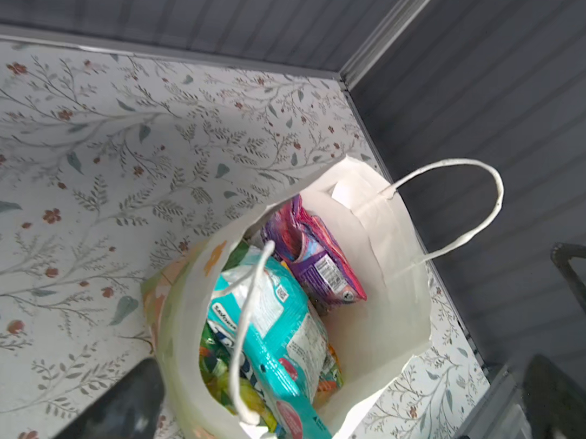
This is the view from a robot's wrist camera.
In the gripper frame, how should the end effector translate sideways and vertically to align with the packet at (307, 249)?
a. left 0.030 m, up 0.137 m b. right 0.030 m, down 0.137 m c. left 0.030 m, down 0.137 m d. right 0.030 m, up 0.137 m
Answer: c.
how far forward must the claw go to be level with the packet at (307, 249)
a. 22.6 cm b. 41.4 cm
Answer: a.
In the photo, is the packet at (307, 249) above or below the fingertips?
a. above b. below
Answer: a.
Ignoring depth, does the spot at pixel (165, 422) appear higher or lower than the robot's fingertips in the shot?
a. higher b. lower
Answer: b.
